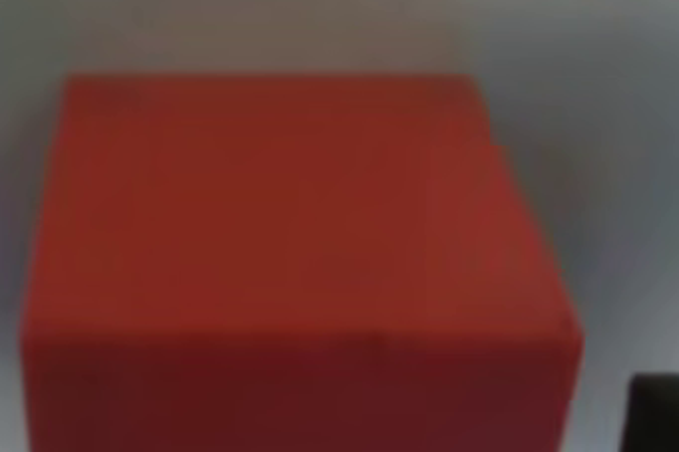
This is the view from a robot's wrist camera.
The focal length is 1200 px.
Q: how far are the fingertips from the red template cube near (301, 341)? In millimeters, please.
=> 31
